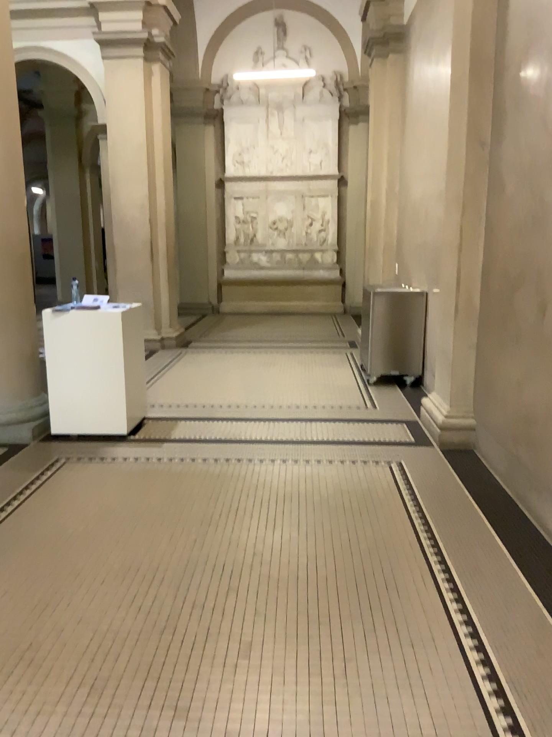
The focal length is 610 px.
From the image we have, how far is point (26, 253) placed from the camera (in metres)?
4.80

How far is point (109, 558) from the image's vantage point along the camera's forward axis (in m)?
2.94

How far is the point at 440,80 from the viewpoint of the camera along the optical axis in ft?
16.1

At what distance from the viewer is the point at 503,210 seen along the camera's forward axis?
12.7 ft

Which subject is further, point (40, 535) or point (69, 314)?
point (69, 314)

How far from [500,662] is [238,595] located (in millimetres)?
1059

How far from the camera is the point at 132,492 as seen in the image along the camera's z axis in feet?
12.2

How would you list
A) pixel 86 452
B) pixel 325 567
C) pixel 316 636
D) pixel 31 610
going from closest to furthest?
pixel 316 636, pixel 31 610, pixel 325 567, pixel 86 452

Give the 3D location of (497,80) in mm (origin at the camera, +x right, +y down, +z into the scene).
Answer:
(1460, -1832, 4031)

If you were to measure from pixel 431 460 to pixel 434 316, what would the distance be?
1141mm

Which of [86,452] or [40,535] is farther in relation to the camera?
[86,452]

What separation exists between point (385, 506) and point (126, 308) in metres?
2.50

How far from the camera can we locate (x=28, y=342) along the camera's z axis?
4.88 metres

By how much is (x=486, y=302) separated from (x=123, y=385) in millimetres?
2742

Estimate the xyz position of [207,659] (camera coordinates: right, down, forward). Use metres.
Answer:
(-0.25, 1.09, 2.24)

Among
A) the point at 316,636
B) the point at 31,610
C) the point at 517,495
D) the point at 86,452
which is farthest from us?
the point at 86,452

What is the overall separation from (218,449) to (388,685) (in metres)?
2.67

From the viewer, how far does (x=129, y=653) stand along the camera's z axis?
2.26 meters

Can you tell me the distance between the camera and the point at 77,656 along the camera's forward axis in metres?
2.24

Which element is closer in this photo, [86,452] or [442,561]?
[442,561]

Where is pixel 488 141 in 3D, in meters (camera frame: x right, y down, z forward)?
(1.45, -1.48, 4.16)

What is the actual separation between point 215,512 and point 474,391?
2.18 meters

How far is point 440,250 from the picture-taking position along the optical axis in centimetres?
465
